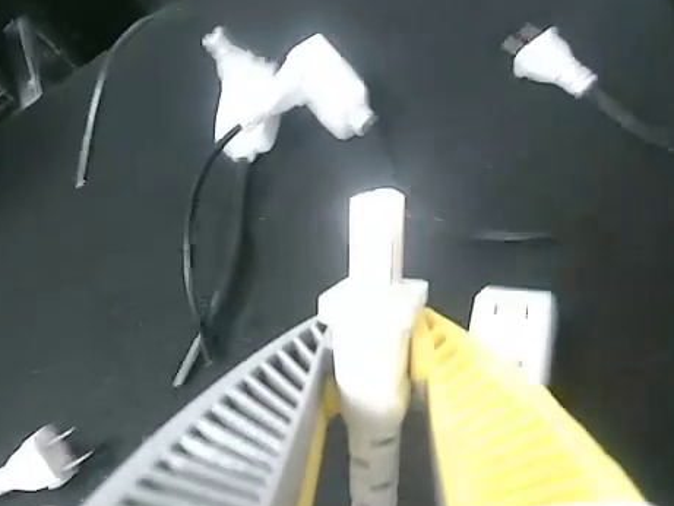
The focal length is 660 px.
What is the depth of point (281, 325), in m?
0.307
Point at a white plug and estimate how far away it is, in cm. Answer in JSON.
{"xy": [46, 462], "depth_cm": 28.3}
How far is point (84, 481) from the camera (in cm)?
28.9
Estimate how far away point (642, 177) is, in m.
0.305
